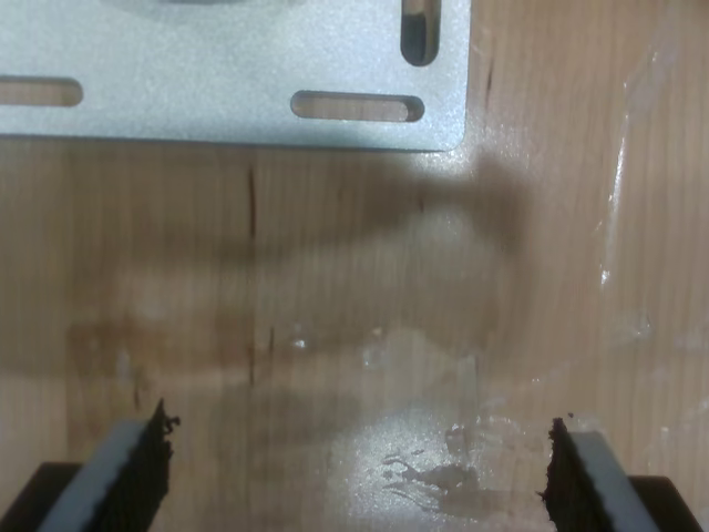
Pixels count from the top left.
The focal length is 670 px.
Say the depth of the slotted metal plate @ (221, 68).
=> Close to 157 millimetres.
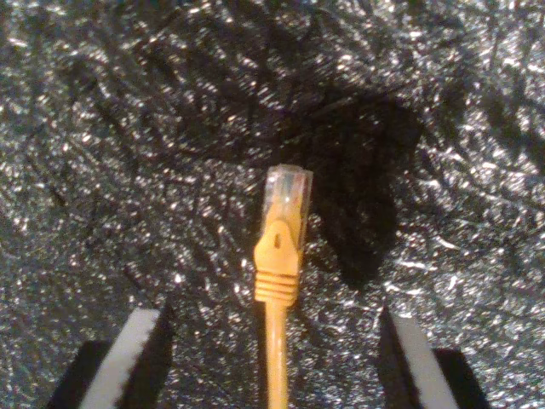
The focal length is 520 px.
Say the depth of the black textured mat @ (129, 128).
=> Close to 134 millimetres.
